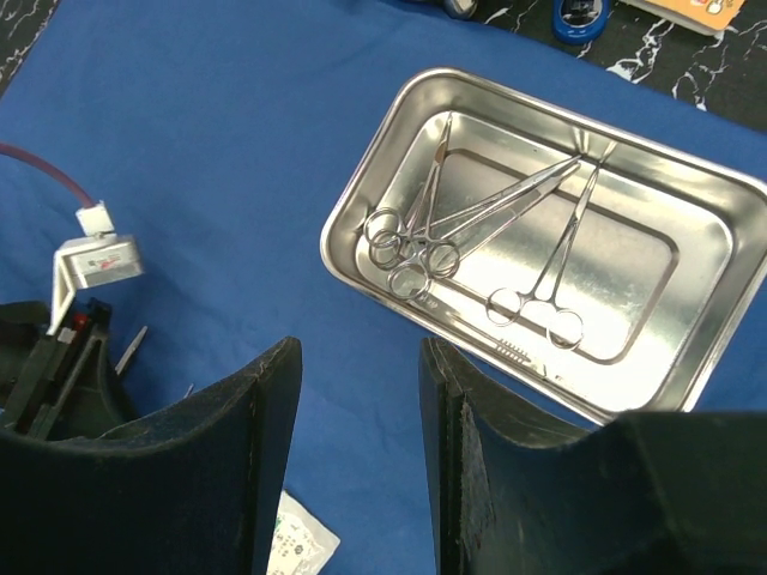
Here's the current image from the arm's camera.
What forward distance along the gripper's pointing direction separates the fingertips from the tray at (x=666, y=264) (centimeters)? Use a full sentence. Counting only the direction the gripper points, the tray at (x=666, y=264) is ahead of the jaw tips by 11.8 cm.
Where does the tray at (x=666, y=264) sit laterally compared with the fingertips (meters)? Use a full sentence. With respect to the gripper tips, the lateral displacement of the tray at (x=666, y=264) is 0.190 m right.
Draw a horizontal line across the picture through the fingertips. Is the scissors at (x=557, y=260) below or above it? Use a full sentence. In the picture, the scissors at (x=557, y=260) is above the fingertips.
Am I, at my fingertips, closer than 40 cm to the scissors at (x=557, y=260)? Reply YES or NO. YES.
